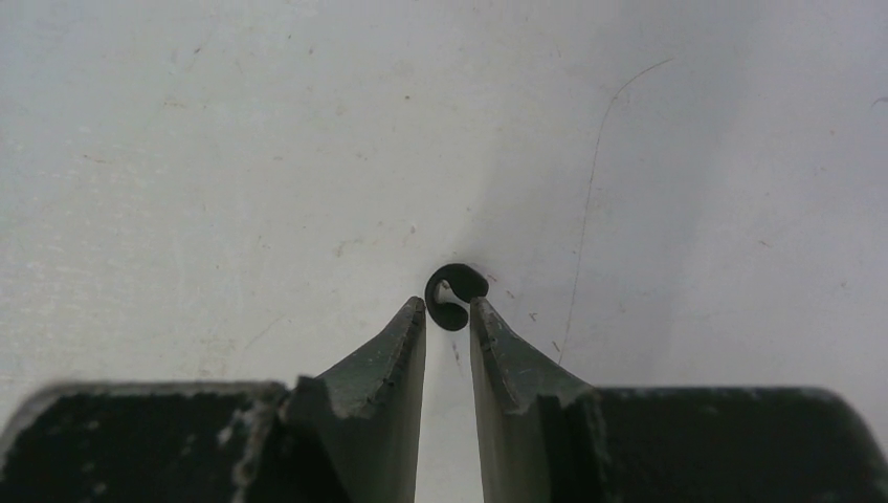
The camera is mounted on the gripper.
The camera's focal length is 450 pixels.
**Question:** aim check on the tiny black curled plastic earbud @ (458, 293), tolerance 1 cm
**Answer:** No.

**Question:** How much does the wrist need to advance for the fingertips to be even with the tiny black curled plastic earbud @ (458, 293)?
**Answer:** 2 cm or so.

